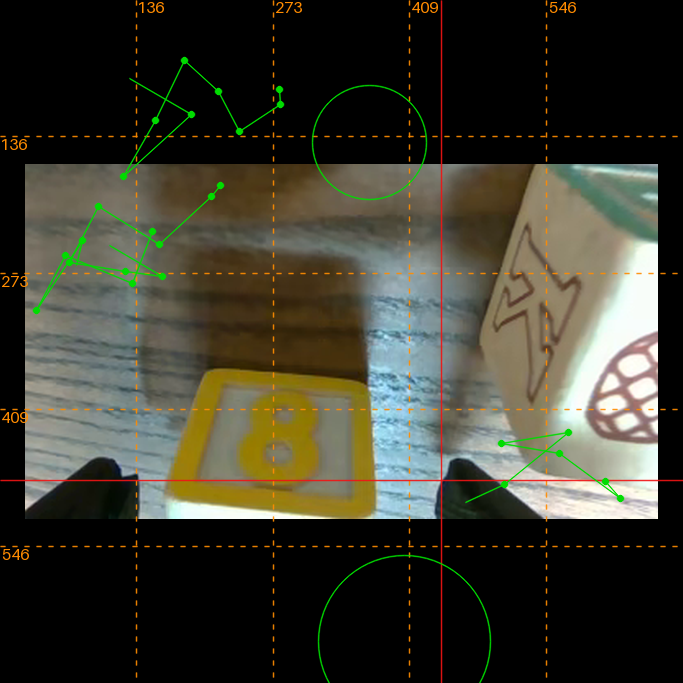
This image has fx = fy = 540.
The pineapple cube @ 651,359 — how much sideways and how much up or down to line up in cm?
4 centimeters to the right / 4 centimeters up.

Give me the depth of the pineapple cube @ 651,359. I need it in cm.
5 centimeters.

